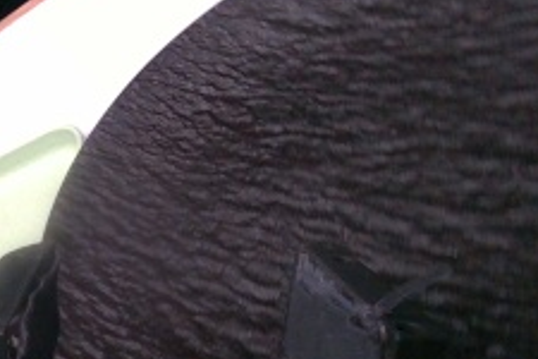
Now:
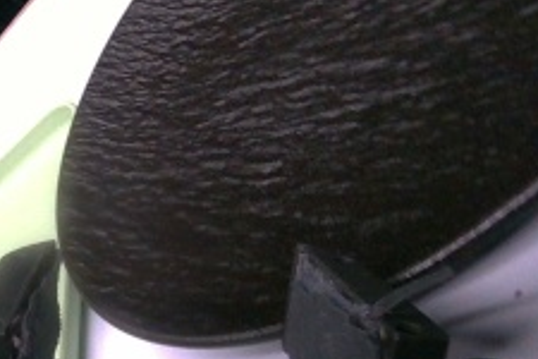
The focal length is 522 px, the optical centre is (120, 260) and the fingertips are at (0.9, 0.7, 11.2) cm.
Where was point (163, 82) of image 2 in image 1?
[177, 147]
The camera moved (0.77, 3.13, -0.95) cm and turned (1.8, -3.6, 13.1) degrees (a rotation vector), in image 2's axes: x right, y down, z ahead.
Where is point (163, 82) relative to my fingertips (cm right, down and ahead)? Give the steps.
Same point in image 1: (177, 147)
Lens distortion: small
With the camera's turn undone = (177, 147) rotated by (-1.8, 3.6, -13.1) degrees = (184, 149)
Parallax in y = 149 - 82 = 67 px
Pixels from centre = 149 - 260 = -111 px
Depth = (focal length · move down - pixels from centre · move ahead) / parallax = (522 · 3.13 - (-111) · (-0.95)) / 67 = (1633.86 - 105.45) / 67 = 1528.41 / 67 = 22.8 cm
Right of the camera = (x - centre x) · depth / focal length = (163 - 120) · 22.8 / 522 = 1.9 cm
Down from the camera = (y - centre y) · depth / focal length = (82 - 260) · 22.8 / 522 = -7.8 cm
Offset = (right, down, depth) - fingertips = (1.9, -7.8, 22.8) - (0.9, 0.7, 11.2) = (1.0, -8.5, 11.6) cm
Between the fingers? no
